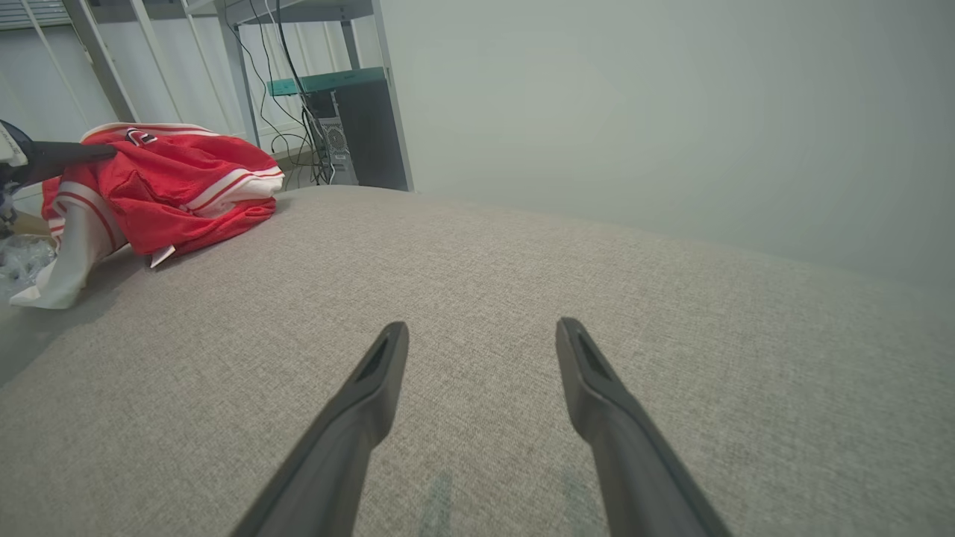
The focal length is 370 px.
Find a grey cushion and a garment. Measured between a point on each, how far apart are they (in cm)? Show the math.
Grey cushion: pixel (780, 356), depth ≈ 16.5 cm
Garment: pixel (167, 198), depth ≈ 33.0 cm
Gap across the image ≈ 43.8 cm
Depth gap = 33.0 - 16.5 = 16.5 cm
Total distance = sqrt(gap across the image^2 + depth gap^2) = sqrt(43.8^2 + 16.5^2) = 46.8 cm
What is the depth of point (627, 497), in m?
0.062
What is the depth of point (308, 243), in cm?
32.7
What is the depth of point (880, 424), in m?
0.132
